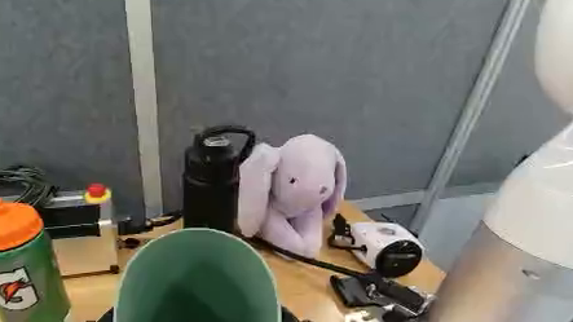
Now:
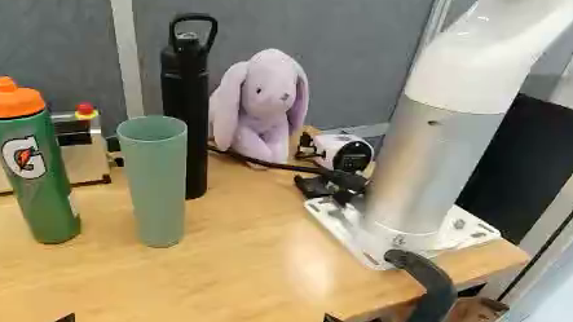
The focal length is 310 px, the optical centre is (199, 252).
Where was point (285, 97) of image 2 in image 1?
[322, 191]
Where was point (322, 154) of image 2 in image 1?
[362, 248]
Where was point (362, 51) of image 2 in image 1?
[400, 121]
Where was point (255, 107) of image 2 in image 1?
[288, 198]
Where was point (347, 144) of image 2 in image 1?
[393, 242]
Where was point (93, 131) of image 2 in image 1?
[103, 221]
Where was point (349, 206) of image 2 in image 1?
out of view
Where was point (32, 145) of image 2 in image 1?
[22, 277]
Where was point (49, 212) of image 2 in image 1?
out of view
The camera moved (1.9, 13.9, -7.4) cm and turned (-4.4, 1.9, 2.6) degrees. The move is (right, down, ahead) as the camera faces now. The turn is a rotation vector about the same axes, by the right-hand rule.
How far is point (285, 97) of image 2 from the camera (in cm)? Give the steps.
Same point in image 1: (322, 191)
Lens distortion: small
With the camera's turn undone = (322, 191) rotated by (4.4, -1.9, -2.6) degrees = (309, 161)
Parallax in y = 161 - 97 = 64 px
Pixels from centre = 161 - 252 = -91 px
Depth = (focal length * move down - pixels from centre * move ahead) / parallax = (310 * 13.9 - (-91) * (-7.4)) / 64 = (4309 - 673.4) / 64 = 3635.6 / 64 = 56.8 cm
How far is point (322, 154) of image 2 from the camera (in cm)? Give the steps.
Same point in image 1: (362, 248)
Lens distortion: small
With the camera's turn undone = (362, 248) rotated by (4.4, -1.9, -2.6) degrees = (349, 217)
Parallax in y = 217 - 154 = 63 px
Pixels from centre = 217 - 252 = -35 px
Depth = (focal length * move down - pixels from centre * move ahead) / parallax = (310 * 13.9 - (-35) * (-7.4)) / 63 = (4309 - 259) / 63 = 4050 / 63 = 64.3 cm
